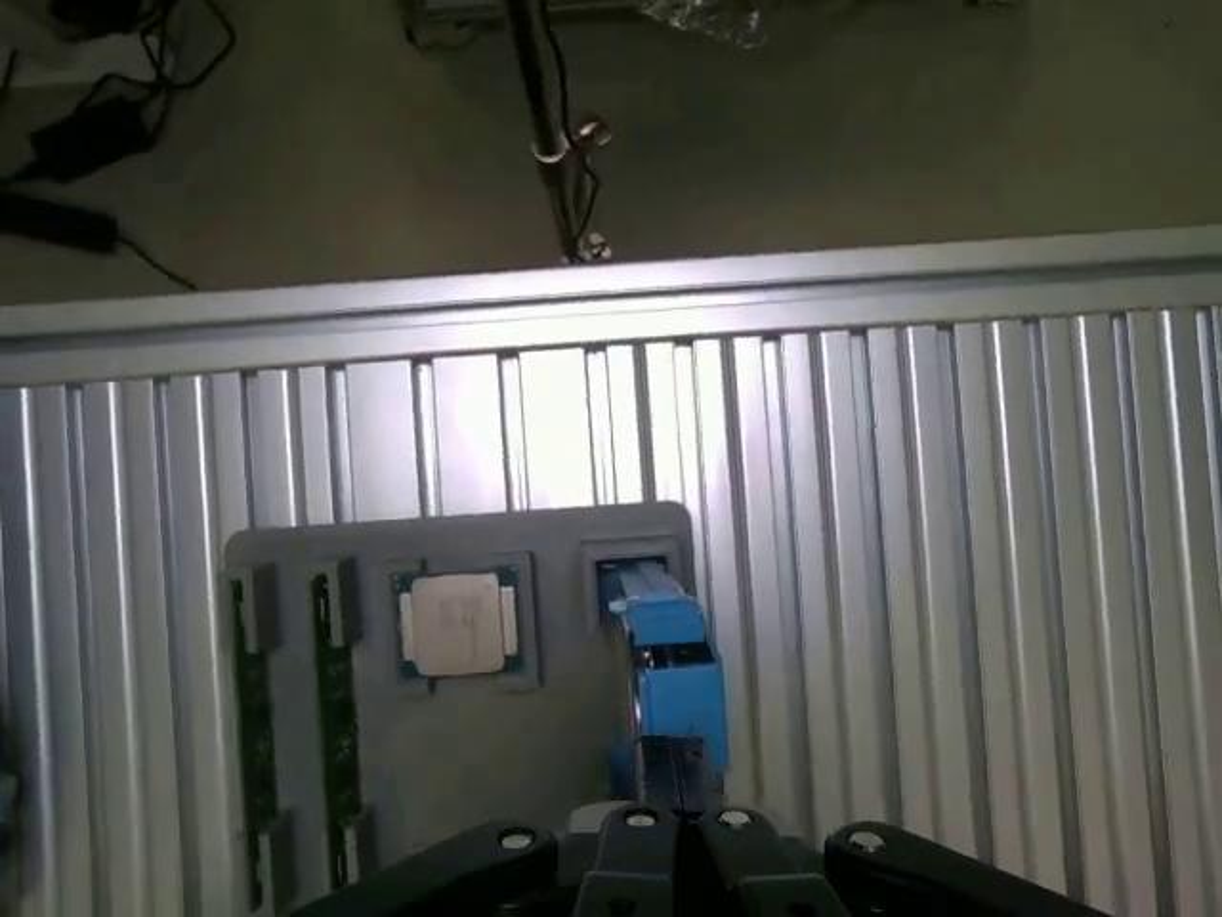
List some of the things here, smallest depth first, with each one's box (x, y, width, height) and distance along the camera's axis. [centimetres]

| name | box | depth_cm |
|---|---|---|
| green RAM module | [311, 575, 52, 313] | 30.8 |
| green RAM module | [229, 579, 50, 332] | 30.9 |
| gray plastic tray | [221, 502, 472, 411] | 32.3 |
| black power adapter | [0, 191, 120, 63] | 117.7 |
| black power adapter | [23, 97, 134, 84] | 117.9 |

